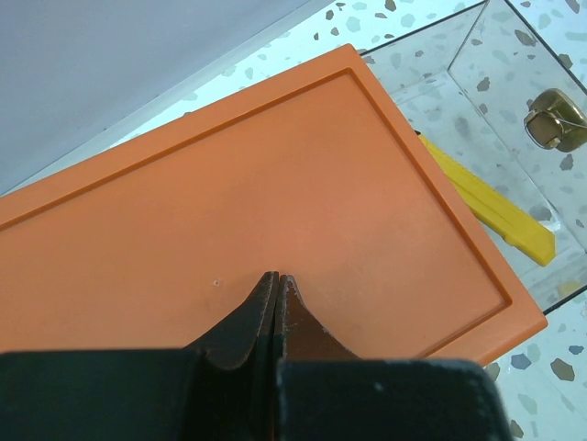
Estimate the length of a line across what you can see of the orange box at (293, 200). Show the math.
Real size ≈ 20.4 cm
Edge pixels: (11, 194), (465, 205)
Size in the image = √((465 − 11)² + (205 − 194)²) = 454 px
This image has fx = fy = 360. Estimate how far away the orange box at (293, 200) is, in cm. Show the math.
Depth = focal length × real size / size in the image = 360 × 20.4 / 454 = 16.2 cm
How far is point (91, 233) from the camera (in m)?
0.16
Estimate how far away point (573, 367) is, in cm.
27.9
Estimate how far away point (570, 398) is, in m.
0.27
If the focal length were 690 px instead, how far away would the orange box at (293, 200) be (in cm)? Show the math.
Depth = focal length × real size / size in the image = 690 × 20.4 / 454 = 31.0 cm
